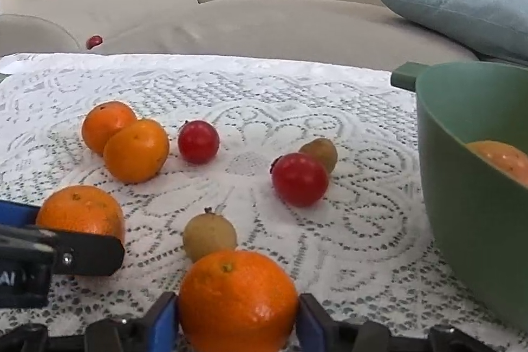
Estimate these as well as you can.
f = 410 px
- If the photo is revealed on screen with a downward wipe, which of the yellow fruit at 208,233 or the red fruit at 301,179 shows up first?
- The red fruit
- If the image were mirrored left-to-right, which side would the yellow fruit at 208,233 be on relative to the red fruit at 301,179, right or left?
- Right
